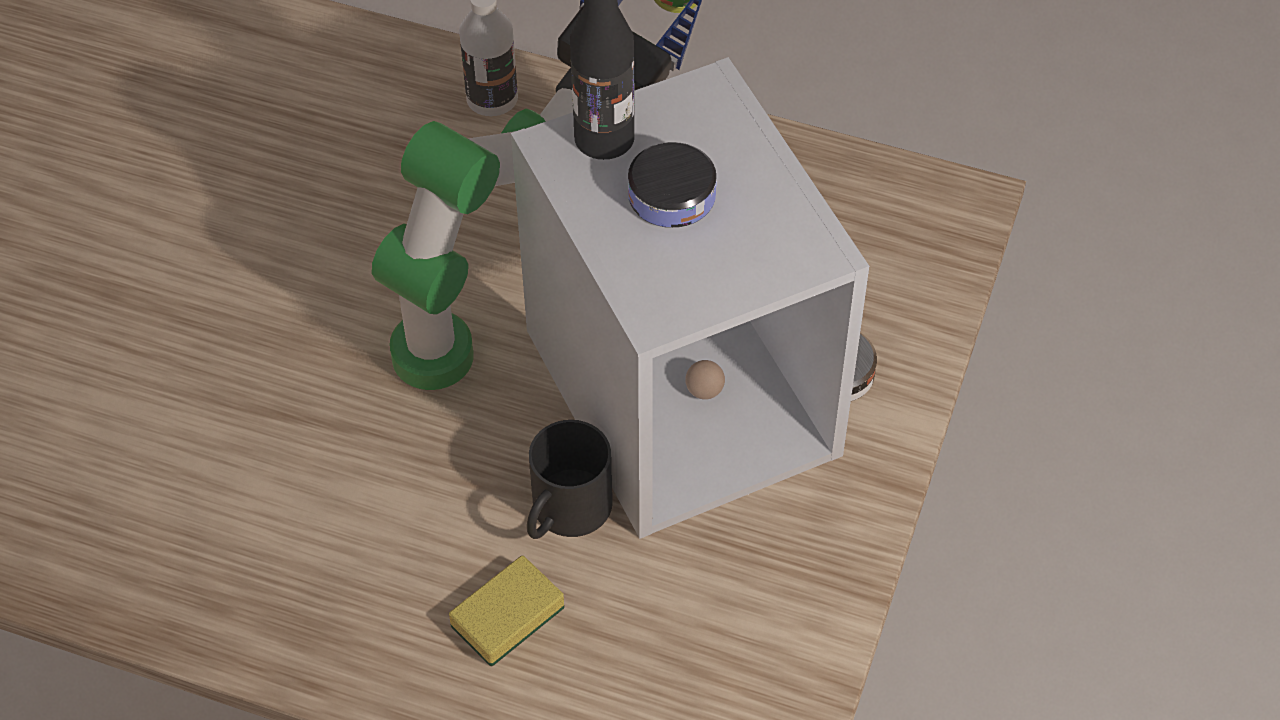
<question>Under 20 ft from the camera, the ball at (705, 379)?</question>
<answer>Yes.</answer>
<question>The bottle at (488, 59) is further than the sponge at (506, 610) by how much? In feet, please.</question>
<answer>Roughly 1.1 ft farther from the camera.</answer>
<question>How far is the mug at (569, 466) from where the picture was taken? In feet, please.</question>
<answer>About 7.3 ft from the camera.</answer>
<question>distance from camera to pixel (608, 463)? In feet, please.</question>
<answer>7.0 ft, roughly.</answer>
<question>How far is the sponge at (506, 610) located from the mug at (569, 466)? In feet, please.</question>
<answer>It comes to 0.6 ft.</answer>
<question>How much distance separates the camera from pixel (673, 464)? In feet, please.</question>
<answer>That's 7.3 ft.</answer>
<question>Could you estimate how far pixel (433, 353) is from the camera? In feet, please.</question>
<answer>The camera is 7.5 ft from pixel (433, 353).</answer>
